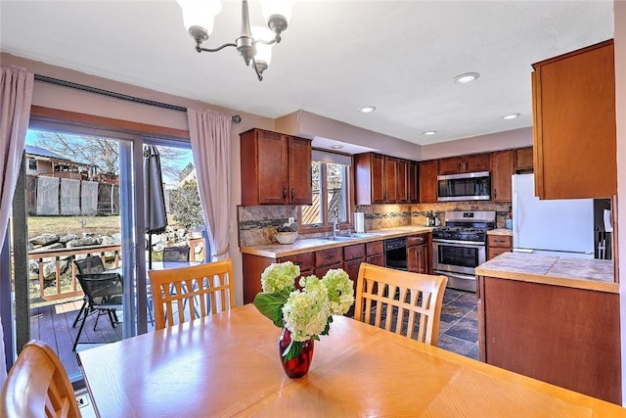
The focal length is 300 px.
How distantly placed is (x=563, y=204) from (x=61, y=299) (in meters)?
4.85

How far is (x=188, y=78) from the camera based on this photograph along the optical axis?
7.68 ft

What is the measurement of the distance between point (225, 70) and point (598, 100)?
222cm

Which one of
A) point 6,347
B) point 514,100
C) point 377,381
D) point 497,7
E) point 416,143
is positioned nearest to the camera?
point 377,381

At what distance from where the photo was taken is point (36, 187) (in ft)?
6.92

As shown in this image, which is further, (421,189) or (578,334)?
(421,189)

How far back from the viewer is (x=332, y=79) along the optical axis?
94.7 inches

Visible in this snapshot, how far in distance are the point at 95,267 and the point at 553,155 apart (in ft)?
10.5

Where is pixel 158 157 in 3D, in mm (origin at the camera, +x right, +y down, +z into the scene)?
(-1367, -460, 2691)

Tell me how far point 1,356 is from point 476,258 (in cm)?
476

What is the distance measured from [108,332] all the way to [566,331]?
321cm

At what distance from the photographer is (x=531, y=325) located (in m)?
1.77

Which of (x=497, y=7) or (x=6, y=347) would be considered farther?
(x=6, y=347)

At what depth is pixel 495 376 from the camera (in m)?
0.94

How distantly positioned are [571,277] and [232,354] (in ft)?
5.91

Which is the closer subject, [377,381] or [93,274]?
[377,381]

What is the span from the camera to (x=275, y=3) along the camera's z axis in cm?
110

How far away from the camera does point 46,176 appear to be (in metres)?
2.16

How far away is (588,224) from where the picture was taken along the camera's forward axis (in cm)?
323

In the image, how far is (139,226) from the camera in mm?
2496

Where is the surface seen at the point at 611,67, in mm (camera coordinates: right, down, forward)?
(1449, -688, 1471)

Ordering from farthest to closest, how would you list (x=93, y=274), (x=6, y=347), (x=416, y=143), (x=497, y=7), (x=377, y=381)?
(x=416, y=143), (x=93, y=274), (x=6, y=347), (x=497, y=7), (x=377, y=381)

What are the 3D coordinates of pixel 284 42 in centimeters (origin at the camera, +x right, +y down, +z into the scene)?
(-18, -101, 185)
